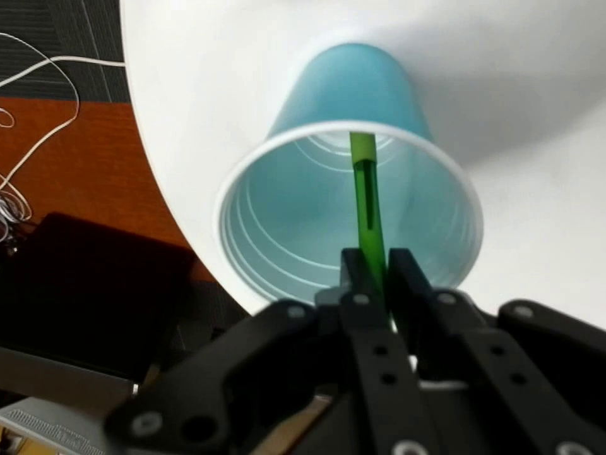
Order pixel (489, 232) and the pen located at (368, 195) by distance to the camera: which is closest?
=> pen located at (368, 195)
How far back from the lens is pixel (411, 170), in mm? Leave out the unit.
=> 217
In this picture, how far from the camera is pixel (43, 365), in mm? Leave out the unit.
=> 1017
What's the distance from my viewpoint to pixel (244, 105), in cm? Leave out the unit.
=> 25.5
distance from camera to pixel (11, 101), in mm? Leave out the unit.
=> 1053
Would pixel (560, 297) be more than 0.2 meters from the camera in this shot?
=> Yes
